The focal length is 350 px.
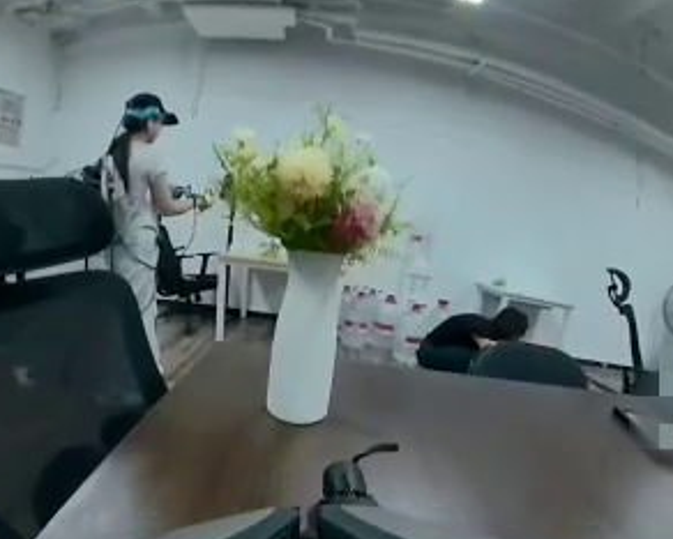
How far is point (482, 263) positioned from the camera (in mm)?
3376

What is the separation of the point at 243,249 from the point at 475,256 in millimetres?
2190

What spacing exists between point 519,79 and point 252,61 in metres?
2.415

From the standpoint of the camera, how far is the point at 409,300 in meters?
2.990

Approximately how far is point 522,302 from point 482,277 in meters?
0.539

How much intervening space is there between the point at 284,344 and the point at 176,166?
3.288 m

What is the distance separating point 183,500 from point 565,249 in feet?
13.397

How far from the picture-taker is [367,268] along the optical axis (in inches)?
129.98

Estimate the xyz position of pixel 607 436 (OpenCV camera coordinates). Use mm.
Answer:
(499, 276, 504)

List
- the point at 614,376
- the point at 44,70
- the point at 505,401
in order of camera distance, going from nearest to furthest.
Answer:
the point at 505,401 → the point at 44,70 → the point at 614,376

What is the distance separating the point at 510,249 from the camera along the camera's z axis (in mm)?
3385

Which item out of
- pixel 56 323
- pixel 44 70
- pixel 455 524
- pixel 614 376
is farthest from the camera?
pixel 614 376

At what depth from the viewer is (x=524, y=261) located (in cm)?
339.9

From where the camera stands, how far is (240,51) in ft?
10.291

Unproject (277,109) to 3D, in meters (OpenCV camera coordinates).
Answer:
(-0.523, -1.510, 3.199)

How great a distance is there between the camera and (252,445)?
37.0 cm

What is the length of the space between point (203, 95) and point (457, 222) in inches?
105.52

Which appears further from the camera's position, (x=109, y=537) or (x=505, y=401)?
(x=505, y=401)

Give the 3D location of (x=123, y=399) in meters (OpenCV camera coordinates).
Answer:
(-0.381, 0.222, 0.526)

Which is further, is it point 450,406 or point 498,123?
point 498,123

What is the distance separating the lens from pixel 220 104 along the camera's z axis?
3164 millimetres

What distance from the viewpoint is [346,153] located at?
37.5 centimetres

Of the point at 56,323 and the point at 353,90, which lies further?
the point at 353,90
